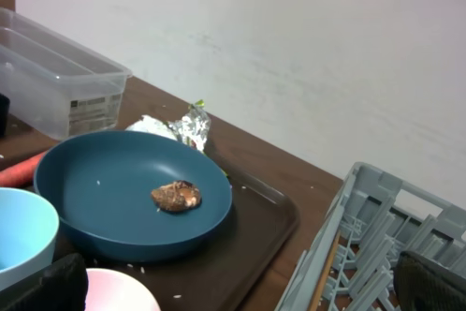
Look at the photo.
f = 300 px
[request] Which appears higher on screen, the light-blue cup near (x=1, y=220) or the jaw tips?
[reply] the light-blue cup near (x=1, y=220)
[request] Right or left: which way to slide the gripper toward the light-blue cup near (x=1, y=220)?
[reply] left
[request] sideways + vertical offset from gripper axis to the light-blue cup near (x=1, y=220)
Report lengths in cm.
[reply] left: 17.0 centimetres; down: 5.2 centimetres
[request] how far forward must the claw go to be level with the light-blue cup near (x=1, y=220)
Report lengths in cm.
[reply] 10.5 centimetres
